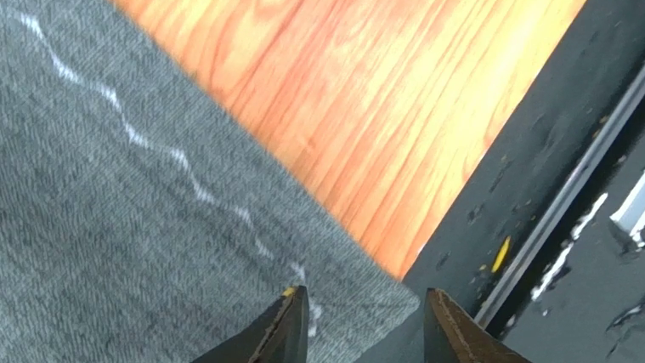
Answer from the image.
Prompt: Camera-to-spot at pixel (414, 291) range? A rough figure will do. Answer in a sentence.
Response: The depth is 18 centimetres.

Prompt: Looking at this photo, is the spot at pixel (548, 292) or the spot at pixel (93, 15) farther from where the picture was taken? Answer in a sentence.
Response: The spot at pixel (548, 292) is deeper.

Prompt: What's the range from the camera to the spot at pixel (61, 110)? A rough figure will do. Tell me briefly.
Response: Looks like 15 centimetres.

Prompt: distance camera the spot at pixel (344, 338)
A rough figure will do. Answer in a sentence.
Response: I'd estimate 16 centimetres.

Prompt: Which of the spot at pixel (617, 53) and the spot at pixel (268, 60) is at the front, depth-wise? Tell me briefly.
Response: Going with the spot at pixel (268, 60).

